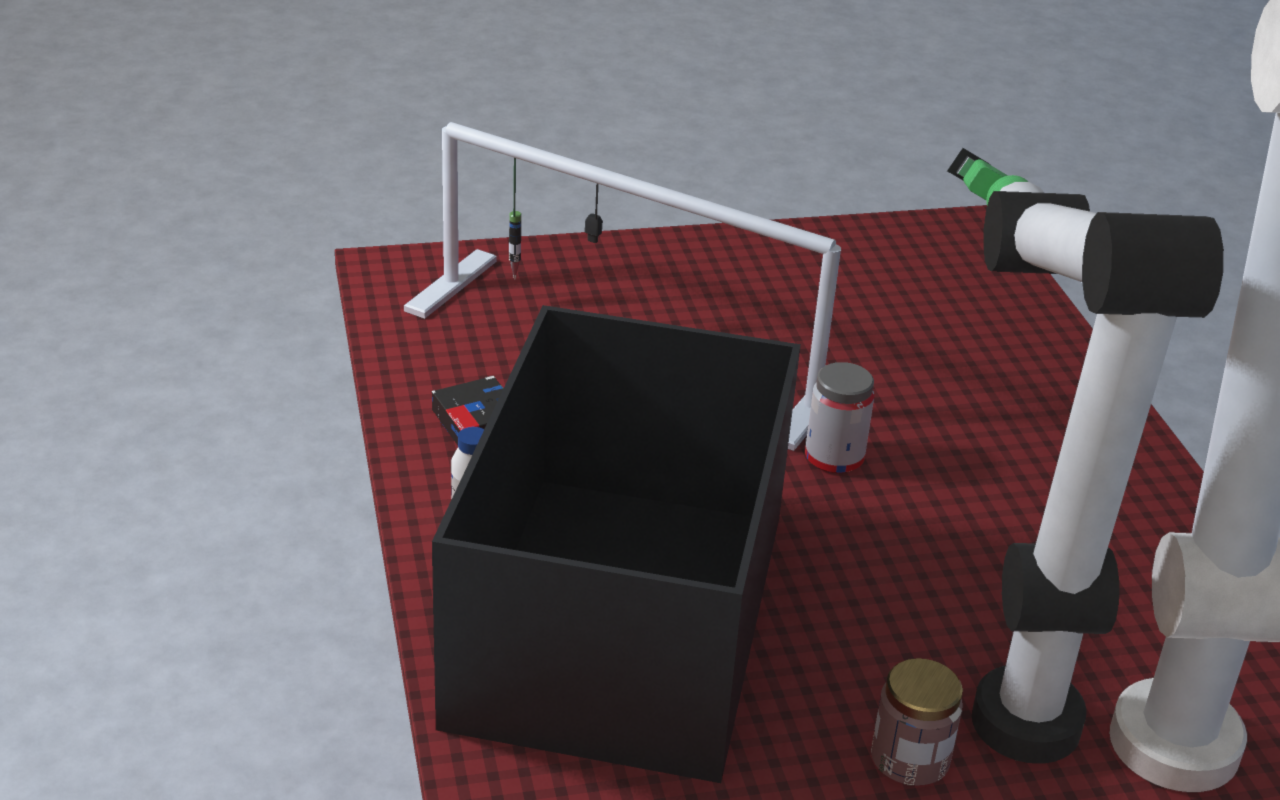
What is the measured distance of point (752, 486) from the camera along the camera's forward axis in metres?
1.85

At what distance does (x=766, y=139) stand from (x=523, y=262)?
2351 millimetres

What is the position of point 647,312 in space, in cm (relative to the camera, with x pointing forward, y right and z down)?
(219.1, 0.9, -10.7)

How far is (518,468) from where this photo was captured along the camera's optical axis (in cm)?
175.5

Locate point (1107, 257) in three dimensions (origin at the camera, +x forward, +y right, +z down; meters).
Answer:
(1.303, 0.341, -0.104)

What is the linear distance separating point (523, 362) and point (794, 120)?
3.05 m

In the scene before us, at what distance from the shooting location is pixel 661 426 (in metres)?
1.83

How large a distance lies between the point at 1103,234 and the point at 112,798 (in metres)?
1.89

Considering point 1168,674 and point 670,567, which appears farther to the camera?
point 670,567

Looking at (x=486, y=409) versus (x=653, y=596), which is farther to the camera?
(x=486, y=409)

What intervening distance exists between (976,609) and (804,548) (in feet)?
0.61

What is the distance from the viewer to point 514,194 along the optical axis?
2.09 meters

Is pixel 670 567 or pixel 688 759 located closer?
pixel 688 759

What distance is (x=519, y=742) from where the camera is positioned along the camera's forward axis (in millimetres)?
1589

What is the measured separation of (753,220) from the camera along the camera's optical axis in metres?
1.94

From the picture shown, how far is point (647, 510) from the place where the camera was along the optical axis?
1870 mm

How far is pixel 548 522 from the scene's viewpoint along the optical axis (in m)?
1.85
